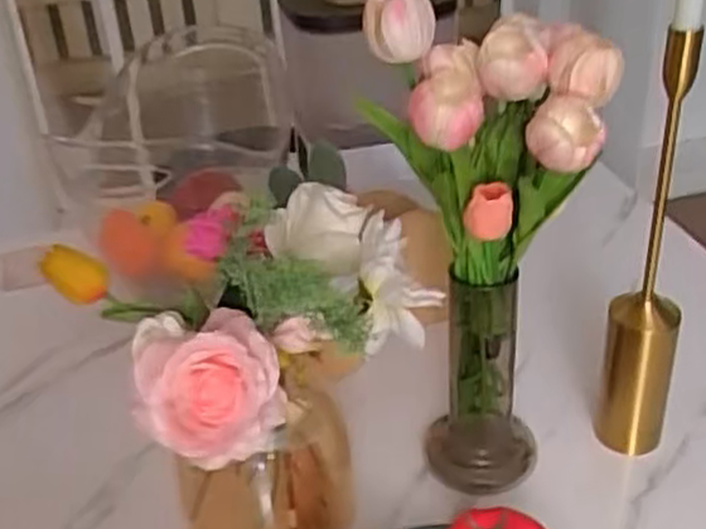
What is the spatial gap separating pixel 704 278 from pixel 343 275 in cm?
49.7

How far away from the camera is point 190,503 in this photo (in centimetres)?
72.1

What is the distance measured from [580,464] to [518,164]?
0.305 meters

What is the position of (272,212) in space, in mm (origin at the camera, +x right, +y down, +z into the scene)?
(-55, -36, 614)

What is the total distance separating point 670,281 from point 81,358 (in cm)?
62.5

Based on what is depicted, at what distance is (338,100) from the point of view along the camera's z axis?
3.484ft

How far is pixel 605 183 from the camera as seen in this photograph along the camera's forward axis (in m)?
1.194

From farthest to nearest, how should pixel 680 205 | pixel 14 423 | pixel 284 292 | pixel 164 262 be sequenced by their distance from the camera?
pixel 680 205
pixel 164 262
pixel 14 423
pixel 284 292

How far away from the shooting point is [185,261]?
1.016 metres

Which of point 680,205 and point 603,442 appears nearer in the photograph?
point 603,442

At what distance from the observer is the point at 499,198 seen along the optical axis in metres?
0.600

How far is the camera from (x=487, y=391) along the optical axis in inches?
29.24

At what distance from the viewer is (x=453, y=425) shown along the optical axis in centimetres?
79.1

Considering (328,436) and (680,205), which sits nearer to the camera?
(328,436)

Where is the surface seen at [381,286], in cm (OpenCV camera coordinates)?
(1.9, 1.5, 60.1)

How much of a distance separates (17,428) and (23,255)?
0.281 metres

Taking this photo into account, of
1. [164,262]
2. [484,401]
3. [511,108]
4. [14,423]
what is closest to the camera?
[511,108]

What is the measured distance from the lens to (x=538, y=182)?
1.942 ft

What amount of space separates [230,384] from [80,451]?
39.0 cm

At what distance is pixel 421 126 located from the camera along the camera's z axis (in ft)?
1.899

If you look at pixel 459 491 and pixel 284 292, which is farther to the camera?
pixel 459 491

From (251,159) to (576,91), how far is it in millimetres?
687

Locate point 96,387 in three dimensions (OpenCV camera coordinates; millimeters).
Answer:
(-258, 124, 897)
